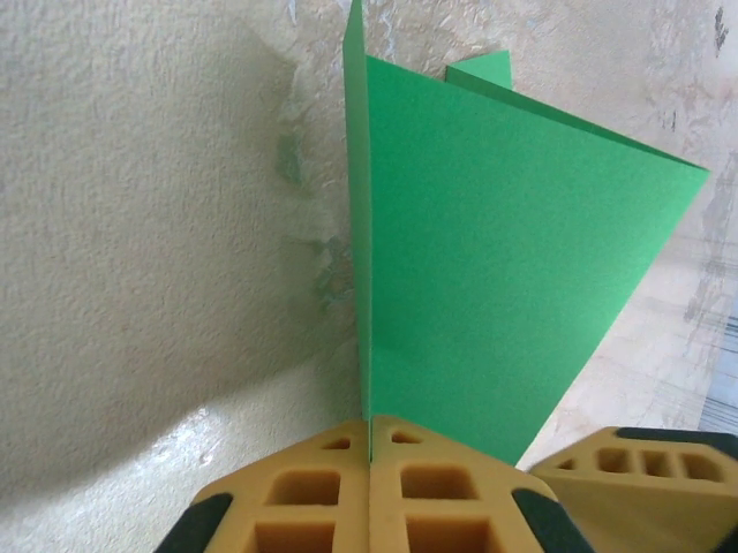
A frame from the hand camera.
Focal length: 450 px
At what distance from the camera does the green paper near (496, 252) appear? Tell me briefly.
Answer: About 0.100 m.
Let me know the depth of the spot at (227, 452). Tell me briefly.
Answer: Around 0.105 m.
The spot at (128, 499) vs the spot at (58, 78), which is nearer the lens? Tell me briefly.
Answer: Closer: the spot at (58, 78)
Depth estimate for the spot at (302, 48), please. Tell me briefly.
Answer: Looks like 0.094 m.
